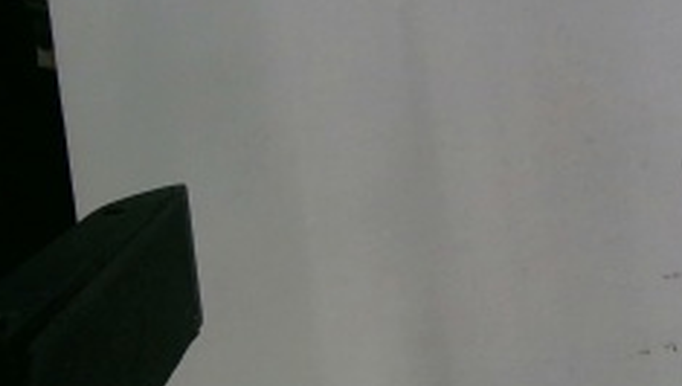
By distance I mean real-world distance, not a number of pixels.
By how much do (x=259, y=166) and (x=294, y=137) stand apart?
0.017m

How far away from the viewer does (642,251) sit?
0.776 feet

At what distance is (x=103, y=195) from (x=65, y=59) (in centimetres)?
5.6

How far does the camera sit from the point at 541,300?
239mm

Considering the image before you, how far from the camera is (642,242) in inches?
9.32

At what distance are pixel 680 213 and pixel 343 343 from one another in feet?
0.467

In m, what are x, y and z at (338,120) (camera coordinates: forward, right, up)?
(0.249, 0.000, 0.029)

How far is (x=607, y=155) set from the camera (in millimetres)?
240

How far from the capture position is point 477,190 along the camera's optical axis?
243mm

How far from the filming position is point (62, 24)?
0.260 m

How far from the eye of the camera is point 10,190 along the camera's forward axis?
40.9 cm

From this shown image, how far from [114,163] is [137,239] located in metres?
0.180

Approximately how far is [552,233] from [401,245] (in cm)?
5.9

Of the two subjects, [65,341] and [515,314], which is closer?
[65,341]

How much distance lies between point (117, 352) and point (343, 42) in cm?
19.0

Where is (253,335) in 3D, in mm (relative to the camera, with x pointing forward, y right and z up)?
(247, -32, -54)

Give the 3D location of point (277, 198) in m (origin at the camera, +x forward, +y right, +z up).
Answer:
(0.249, -0.024, -0.002)

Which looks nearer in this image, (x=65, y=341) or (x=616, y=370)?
(x=65, y=341)

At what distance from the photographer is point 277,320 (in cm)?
24.6

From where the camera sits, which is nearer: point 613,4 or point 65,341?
point 65,341

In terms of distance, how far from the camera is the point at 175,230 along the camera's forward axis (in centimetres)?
9.6
